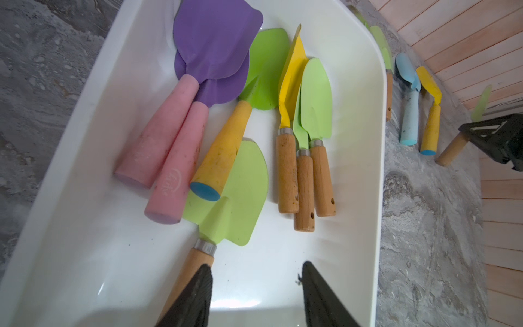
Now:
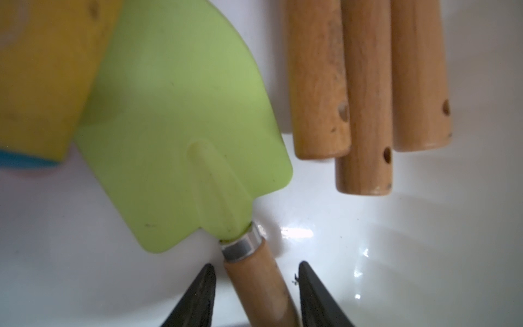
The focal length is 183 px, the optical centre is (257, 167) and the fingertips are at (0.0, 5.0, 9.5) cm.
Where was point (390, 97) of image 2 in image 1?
[313, 194]
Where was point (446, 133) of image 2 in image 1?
[333, 210]
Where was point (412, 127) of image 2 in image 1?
[322, 207]
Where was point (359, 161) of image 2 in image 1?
[302, 216]
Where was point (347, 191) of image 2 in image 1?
[298, 228]
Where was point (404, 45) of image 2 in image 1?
[317, 177]
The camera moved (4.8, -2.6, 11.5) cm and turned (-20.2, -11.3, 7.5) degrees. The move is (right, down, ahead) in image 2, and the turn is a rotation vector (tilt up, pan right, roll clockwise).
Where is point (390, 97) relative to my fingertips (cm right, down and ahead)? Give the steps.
Match in image 1: (313, 194)
Lens distortion: small
Corrected for the turn = (313, 194) rotated by (20.2, 11.3, -7.5) degrees = (356, 117)
Disparity in x = 356 − 390 = -34 px
Pixels from centre = 356 − 257 = 99 px
Depth = (focal length × move right − pixels from centre × move ahead) / disparity = (183 × 4.8 − 99 × 11.5) / (-34) = (878.4 − 1138.5) / (-34) = -260.1 / (-34) = 7.7 cm
Right of the camera = (x − centre x) × depth / focal length = (390 − 257) × 7.7 / 183 = 5.6 cm
Down from the camera = (y − centre y) × depth / focal length = (97 − 167) × 7.7 / 183 = -2.9 cm
Offset = (right, down, depth) − fingertips = (5.6, -2.9, 7.7) − (0.0, 5.0, 9.5) = (5.6, -7.9, -1.8) cm
Would closing now pinch that exact spot? no
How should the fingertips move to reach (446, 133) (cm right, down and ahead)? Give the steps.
Match in image 1: (333, 210)
Lens distortion: small
Corrected for the turn = (333, 210) rotated by (20.2, 11.3, -7.5) degrees = (380, 132)
Disparity in x = 380 − 446 = -66 px
Pixels from centre = 380 − 257 = 123 px
Depth = (focal length × move right − pixels from centre × move ahead) / disparity = (183 × 4.8 − 123 × 11.5) / (-66) = (878.4 − 1414.5) / (-66) = -536.1 / (-66) = 8.1 cm
Right of the camera = (x − centre x) × depth / focal length = (446 − 257) × 8.1 / 183 = 8.4 cm
Down from the camera = (y − centre y) × depth / focal length = (133 − 167) × 8.1 / 183 = -1.5 cm
Offset = (right, down, depth) − fingertips = (8.4, -1.5, 8.1) − (0.0, 5.0, 9.5) = (8.4, -6.5, -1.4) cm
Would closing now pinch that exact spot? no
